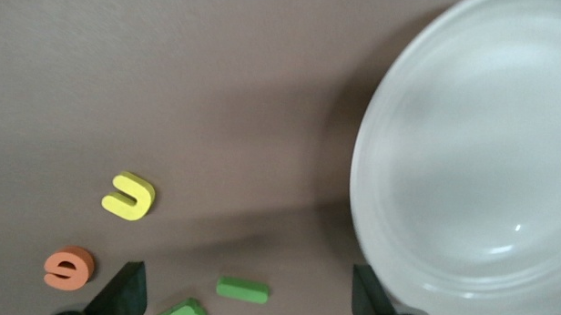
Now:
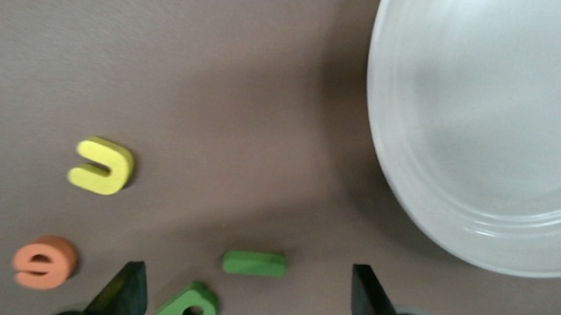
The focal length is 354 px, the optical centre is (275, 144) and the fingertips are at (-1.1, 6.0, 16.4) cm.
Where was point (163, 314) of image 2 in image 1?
out of view
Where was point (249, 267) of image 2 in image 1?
[237, 292]
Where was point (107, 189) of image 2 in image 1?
[130, 216]
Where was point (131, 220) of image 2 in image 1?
[146, 242]
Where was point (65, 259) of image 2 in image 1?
[85, 267]
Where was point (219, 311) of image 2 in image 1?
out of view
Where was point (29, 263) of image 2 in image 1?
[57, 267]
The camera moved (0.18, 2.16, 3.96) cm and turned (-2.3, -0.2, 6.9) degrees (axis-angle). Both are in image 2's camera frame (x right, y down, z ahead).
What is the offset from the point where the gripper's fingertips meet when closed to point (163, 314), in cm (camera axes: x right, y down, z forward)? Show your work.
In image 1: out of view, so can't triangulate
Estimated depth ≈ 18.4 cm
Right of the camera ≈ -5.9 cm
Down from the camera ≈ 9.0 cm
From the fingertips = (right, down, depth) − fingertips = (-5.9, 9.0, 18.4) − (-1.1, 6.0, 16.4) = (-4.8, 3.0, 2.0) cm
Between the fingers? no
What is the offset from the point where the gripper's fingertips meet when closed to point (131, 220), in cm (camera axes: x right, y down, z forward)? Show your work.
In image 1: (146, 242)
Lens distortion: small
Without the rotation = (146, 242) rotated by (2.3, 0.2, -6.9) degrees = (161, 241)
Disparity in x = 161 − 131 = 30 px
Pixels from centre = 161 − 275 = -114 px
Depth = (focal length × move right − pixels from centre × move ahead) ÷ disparity = (354 × 0.18 − (-114) × 3.96) ÷ 30 = (63.72 − (-451.44)) ÷ 30 = 515.16 ÷ 30 = 17.2 cm
Right of the camera = (x − centre x) × depth ÷ focal length = (131 − 275) × 17.2 ÷ 354 = -7.0 cm
Down from the camera = (y − centre y) × depth ÷ focal length = (220 − 144) × 17.2 ÷ 354 = 3.7 cm
From the fingertips = (right, down, depth) − fingertips = (-7.0, 3.7, 17.2) − (-1.1, 6.0, 16.4) = (-5.9, -2.3, 0.8) cm
Between the fingers? no
